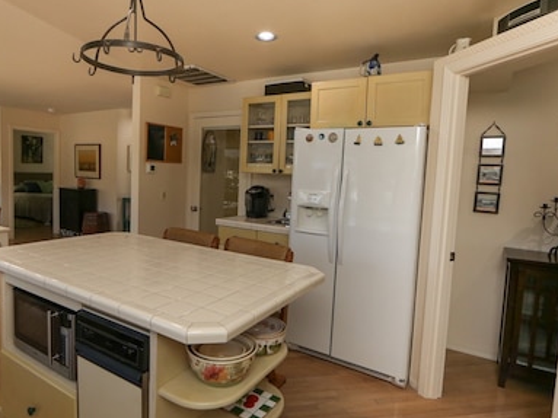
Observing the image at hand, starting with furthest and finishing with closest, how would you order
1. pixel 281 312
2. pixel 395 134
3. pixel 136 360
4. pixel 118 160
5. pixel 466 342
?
pixel 118 160
pixel 466 342
pixel 395 134
pixel 281 312
pixel 136 360

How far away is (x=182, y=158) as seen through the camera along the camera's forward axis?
419 centimetres

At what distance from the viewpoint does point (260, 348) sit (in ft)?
4.89

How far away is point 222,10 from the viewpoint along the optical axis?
226 centimetres

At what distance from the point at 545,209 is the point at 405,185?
110cm

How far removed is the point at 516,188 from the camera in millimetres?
2933

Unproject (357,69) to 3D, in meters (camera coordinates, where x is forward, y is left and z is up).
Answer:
(3.35, -0.67, 1.24)

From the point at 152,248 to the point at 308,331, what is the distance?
1.41 meters

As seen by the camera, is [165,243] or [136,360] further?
[165,243]

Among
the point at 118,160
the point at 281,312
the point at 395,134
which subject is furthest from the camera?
the point at 118,160

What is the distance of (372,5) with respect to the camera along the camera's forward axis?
2.19m

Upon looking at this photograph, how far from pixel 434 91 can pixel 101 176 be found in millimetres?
5954

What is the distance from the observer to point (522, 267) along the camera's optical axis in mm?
2616

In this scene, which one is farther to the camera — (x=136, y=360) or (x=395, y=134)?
(x=395, y=134)

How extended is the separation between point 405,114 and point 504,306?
4.92 feet

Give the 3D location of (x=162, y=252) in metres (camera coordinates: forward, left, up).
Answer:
(2.04, 0.67, -0.24)

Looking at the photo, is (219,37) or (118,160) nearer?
(219,37)

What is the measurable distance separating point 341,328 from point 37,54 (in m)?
3.67

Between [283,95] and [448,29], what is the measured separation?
1337 millimetres

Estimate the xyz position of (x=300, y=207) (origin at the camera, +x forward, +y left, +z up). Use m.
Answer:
(2.93, -0.15, 0.02)

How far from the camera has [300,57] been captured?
312 centimetres

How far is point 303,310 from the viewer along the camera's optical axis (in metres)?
2.90

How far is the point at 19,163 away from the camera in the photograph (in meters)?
7.22
